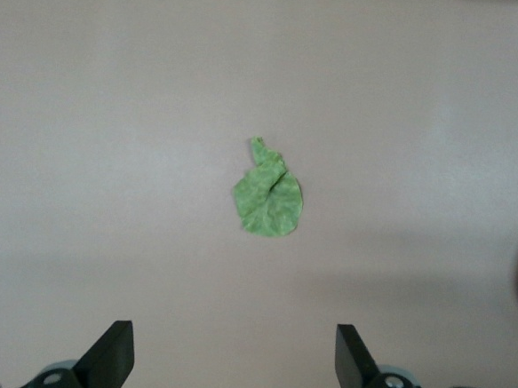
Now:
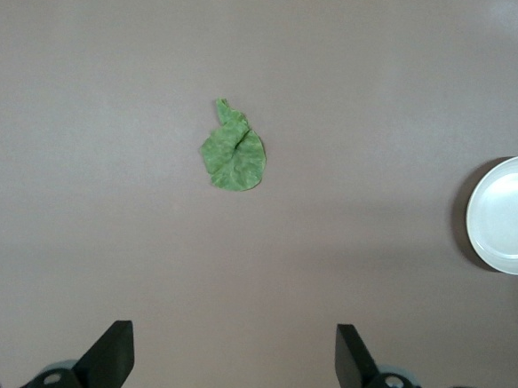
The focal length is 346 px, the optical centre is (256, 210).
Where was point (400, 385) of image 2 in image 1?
on the gripper
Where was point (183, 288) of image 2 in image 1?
[205, 341]
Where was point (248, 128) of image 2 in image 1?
[285, 169]
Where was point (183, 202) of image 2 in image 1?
[210, 247]
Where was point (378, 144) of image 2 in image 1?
[429, 190]
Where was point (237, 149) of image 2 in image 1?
[272, 192]
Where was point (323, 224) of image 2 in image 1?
[365, 277]
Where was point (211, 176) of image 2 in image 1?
[242, 219]
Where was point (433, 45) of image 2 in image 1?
[493, 84]
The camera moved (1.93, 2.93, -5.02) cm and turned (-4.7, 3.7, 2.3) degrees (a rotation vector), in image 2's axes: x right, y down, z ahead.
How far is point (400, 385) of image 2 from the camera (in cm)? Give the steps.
Same point in image 1: it moves with the camera, so can't triangulate
Estimated depth ≈ 10.3 cm
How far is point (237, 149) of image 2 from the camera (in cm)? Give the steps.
Same point in image 1: (272, 192)
Lens distortion: small
Corrected for the turn = (272, 192) rotated by (4.7, -3.7, -2.3) degrees = (248, 163)
Shift in y = 163 - 149 = 14 px
Pixels from centre = 163 - 210 = -47 px
Depth = (focal length * move down - pixels from centre * move ahead) / shift = (346 * 2.93 - (-47) * (-5.02)) / 14 = (1013.78 - 235.94) / 14 = 777.84 / 14 = 55.6 cm
